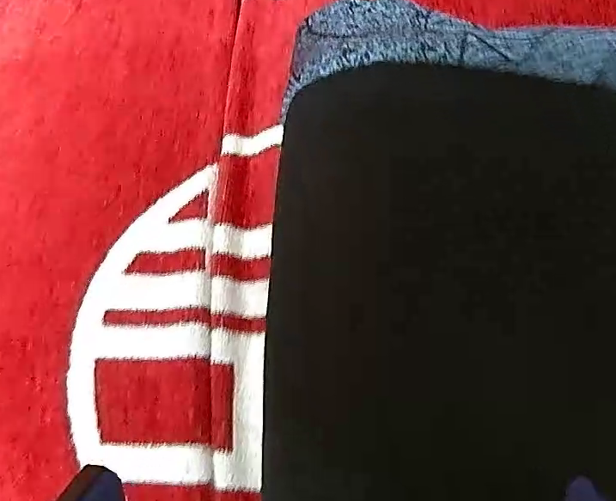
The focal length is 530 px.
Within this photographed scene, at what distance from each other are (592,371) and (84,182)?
255 mm

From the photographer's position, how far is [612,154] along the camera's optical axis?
15.5 centimetres

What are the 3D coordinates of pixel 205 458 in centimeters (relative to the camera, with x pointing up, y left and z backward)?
(-9.4, 4.8, -23.0)

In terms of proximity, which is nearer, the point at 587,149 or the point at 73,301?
the point at 587,149

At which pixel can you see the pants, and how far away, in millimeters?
[578, 316], 143 millimeters

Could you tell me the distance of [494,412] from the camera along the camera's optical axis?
0.455ft

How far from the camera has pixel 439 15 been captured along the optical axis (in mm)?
182

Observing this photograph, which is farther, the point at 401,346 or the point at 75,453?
the point at 75,453

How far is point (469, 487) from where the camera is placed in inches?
5.29

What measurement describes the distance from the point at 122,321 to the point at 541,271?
0.190m

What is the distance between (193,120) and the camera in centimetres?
29.5

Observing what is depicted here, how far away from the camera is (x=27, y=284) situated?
0.250 m

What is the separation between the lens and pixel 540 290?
14.6 centimetres

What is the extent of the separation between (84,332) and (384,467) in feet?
0.554

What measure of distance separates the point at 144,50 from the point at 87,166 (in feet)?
0.290

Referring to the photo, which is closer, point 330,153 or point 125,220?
point 330,153

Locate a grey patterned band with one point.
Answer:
(578, 54)

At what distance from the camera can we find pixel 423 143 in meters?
0.160

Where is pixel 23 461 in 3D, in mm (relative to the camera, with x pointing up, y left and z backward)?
(-99, 142, -222)

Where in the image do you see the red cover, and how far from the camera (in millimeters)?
(11, 93), 299 millimeters
